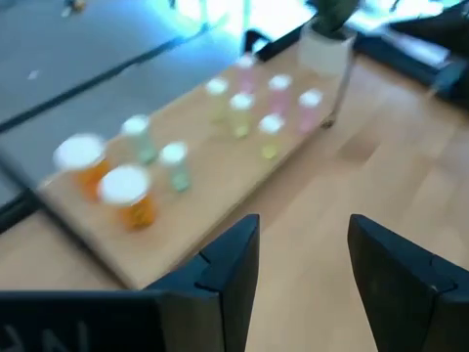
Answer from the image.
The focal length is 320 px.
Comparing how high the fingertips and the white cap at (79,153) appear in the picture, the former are lower.
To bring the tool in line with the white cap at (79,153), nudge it left.
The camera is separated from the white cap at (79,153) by 33 cm.
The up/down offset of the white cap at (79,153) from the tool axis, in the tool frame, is 3 cm down.
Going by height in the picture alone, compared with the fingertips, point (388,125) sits higher.
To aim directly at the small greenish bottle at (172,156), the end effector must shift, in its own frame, down.
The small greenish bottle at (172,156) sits 27 cm from the gripper's fingertips.
